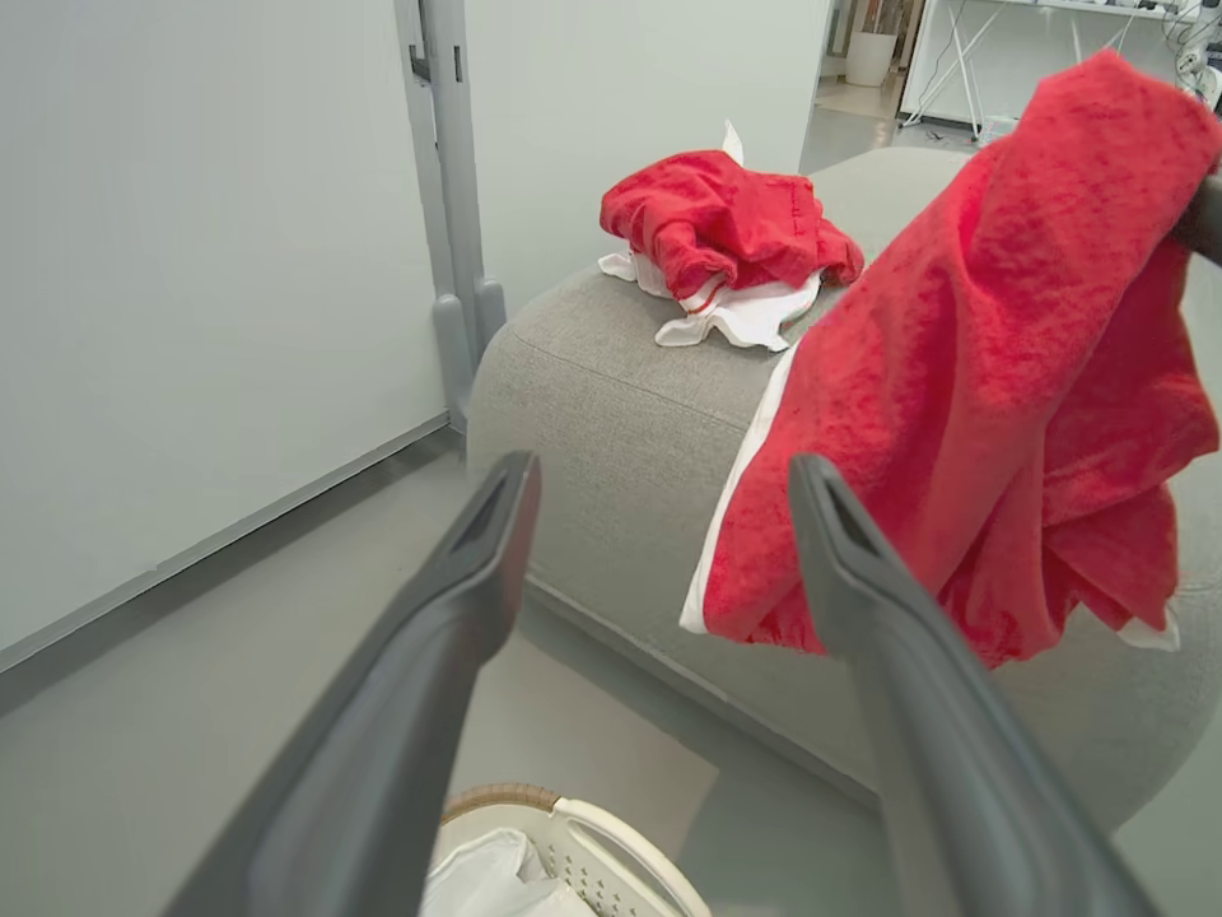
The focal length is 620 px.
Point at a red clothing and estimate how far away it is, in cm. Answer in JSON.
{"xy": [716, 218], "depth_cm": 43.1}
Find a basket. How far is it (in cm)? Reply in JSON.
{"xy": [597, 855], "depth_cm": 36.0}
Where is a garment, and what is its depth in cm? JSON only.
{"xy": [993, 392], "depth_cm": 16.4}
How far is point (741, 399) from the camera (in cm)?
40.8
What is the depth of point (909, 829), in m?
0.063
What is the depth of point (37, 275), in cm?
43.6
